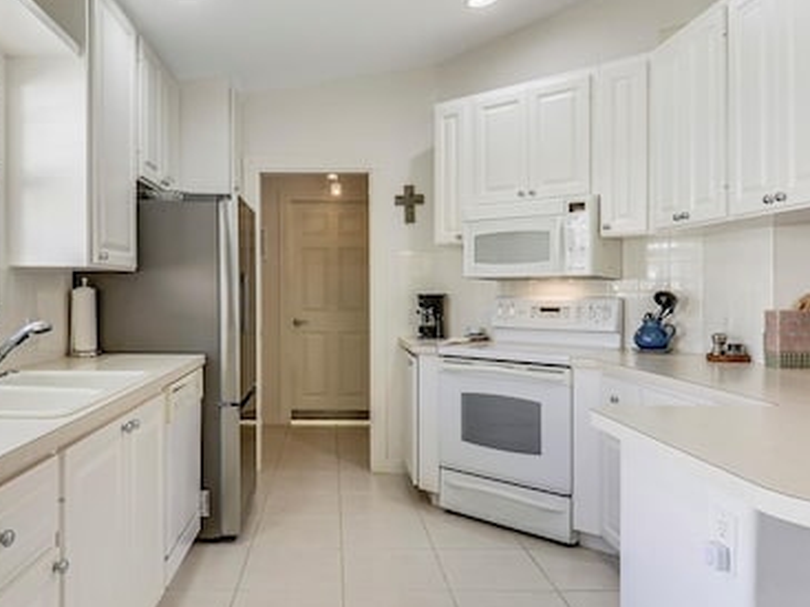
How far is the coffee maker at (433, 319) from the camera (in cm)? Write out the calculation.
Endpoints: (431, 293), (431, 339)
Physical span ~ 29.2 cm
Apparent span = 339 - 293 = 46 px
Focal length ~ 660 px
Distance = focal length * physical span / apparent span = 660 * 29.2 / 46 = 419.0 cm
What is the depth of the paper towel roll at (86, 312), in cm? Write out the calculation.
Endpoints: (84, 277), (84, 356)
Physical span ~ 35.4 cm
Apparent span = 356 - 277 = 79 px
Distance = focal length * physical span / apparent span = 660 * 35.4 / 79 = 295.7 cm
